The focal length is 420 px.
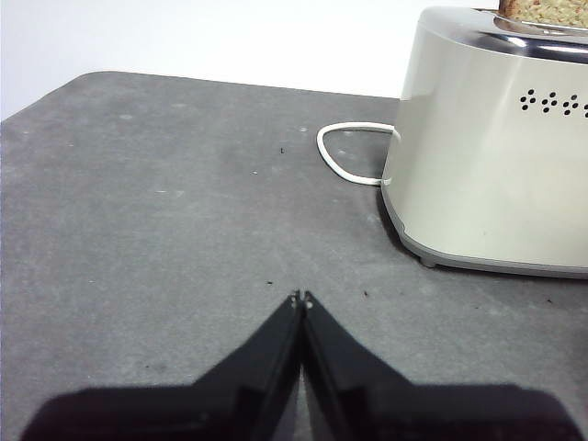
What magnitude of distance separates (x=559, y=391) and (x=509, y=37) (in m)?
0.220

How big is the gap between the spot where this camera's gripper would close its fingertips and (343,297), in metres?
0.185

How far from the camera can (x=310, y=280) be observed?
1.068 ft

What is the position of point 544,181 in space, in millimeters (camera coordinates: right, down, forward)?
(167, -27, 288)

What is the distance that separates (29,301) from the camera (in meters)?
0.282

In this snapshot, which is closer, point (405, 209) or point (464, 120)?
point (464, 120)

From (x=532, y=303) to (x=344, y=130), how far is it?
1.178 feet

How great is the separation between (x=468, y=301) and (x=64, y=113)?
1.795 ft

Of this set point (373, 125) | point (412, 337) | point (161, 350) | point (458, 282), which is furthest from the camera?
point (373, 125)

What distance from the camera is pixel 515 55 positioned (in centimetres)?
25.0

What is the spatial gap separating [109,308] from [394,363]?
0.631 feet

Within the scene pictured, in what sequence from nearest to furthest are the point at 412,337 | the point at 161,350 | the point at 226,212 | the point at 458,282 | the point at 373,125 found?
the point at 161,350 → the point at 412,337 → the point at 458,282 → the point at 226,212 → the point at 373,125

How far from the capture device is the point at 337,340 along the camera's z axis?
3.80 inches

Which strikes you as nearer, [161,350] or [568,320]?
[161,350]

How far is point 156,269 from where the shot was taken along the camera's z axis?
1.050ft

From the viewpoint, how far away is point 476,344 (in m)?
0.285

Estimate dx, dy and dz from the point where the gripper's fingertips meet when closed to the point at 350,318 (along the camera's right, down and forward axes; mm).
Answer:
(35, 42, 163)

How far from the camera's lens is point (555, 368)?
0.900ft

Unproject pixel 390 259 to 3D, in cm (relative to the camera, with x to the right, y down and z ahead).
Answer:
(7.7, 3.3, 35.6)

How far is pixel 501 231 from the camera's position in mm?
313

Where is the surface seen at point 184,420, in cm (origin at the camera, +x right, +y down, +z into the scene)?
(-1.5, 2.5, 5.2)

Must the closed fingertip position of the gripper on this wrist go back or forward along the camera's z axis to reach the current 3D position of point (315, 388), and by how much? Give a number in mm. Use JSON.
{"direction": "back", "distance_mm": 35}

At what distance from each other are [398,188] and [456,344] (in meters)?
0.136

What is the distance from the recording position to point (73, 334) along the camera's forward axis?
264 mm

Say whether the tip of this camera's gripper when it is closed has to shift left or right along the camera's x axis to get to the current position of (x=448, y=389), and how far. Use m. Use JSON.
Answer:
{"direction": "right", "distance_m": 0.020}

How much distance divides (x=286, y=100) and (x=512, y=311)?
1.639 feet

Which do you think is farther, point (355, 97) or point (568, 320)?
point (355, 97)
